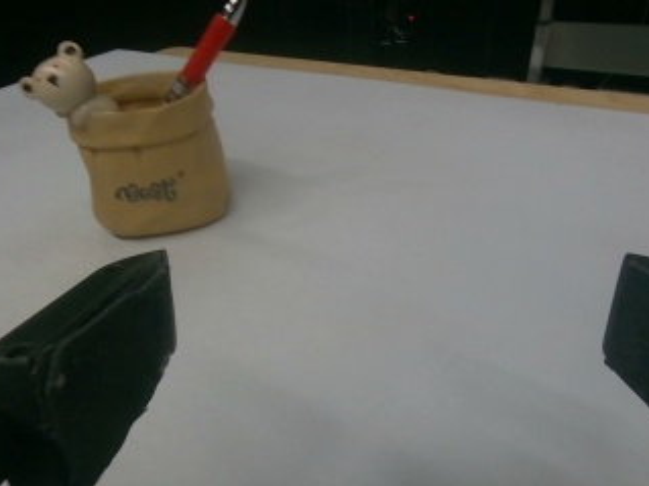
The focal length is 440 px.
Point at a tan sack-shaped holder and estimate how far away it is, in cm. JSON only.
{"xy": [151, 145], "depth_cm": 23.0}
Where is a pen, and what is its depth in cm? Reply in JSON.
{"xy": [216, 35], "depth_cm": 22.9}
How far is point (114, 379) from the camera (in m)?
0.066
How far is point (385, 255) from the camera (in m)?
0.237
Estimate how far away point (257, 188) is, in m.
0.300
